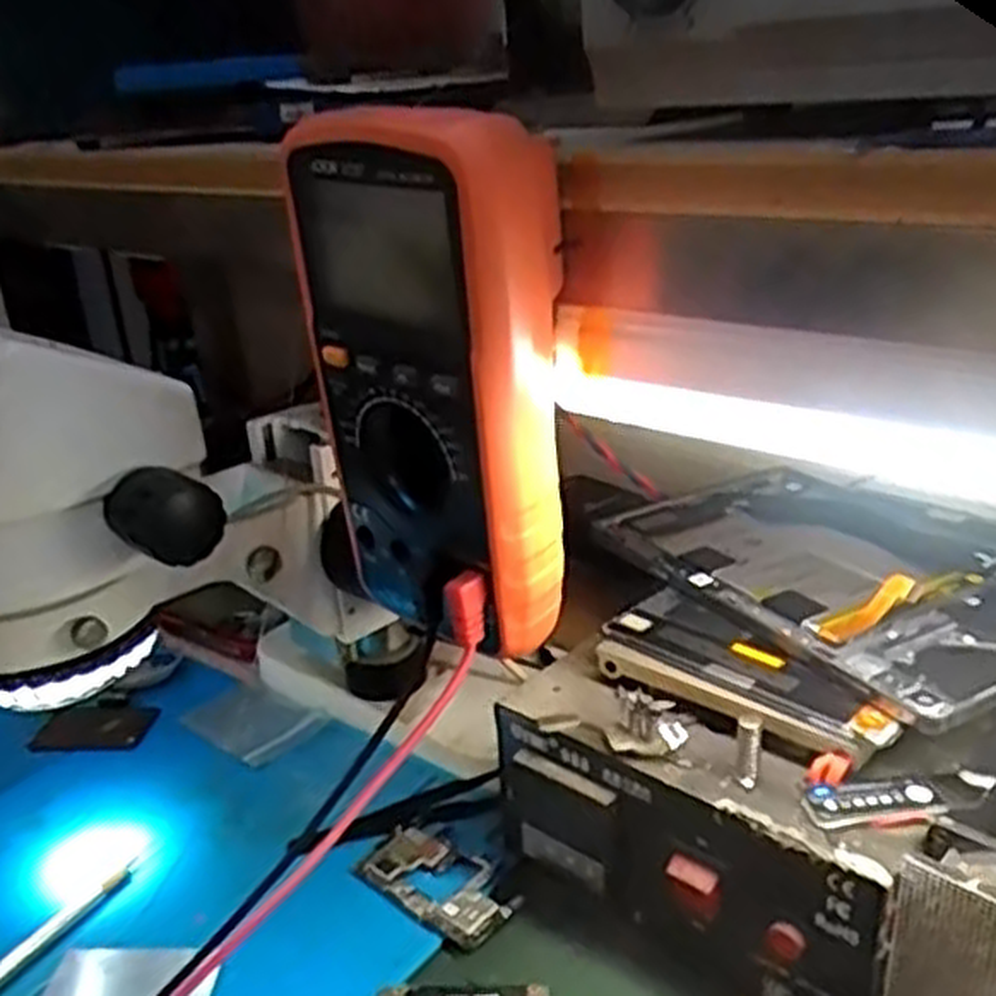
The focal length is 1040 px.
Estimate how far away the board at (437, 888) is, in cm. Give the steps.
Endpoints: (383, 839), (500, 929)
Real size ≈ 6.3 cm
Size in the image = √((500 - 383)² + (929 - 839)²) = 148 px
Distance from the camera = focal length · real size / size in the image = 1040 · 6.3 / 148 = 44.3 cm
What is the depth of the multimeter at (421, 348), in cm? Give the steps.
Endpoints: (442, 108), (487, 651)
Real size ≈ 18.4 cm
Size in the image = √((487 - 442)² + (651 - 108)²) = 545 px
Distance from the camera = focal length · real size / size in the image = 1040 · 18.4 / 545 = 35.1 cm
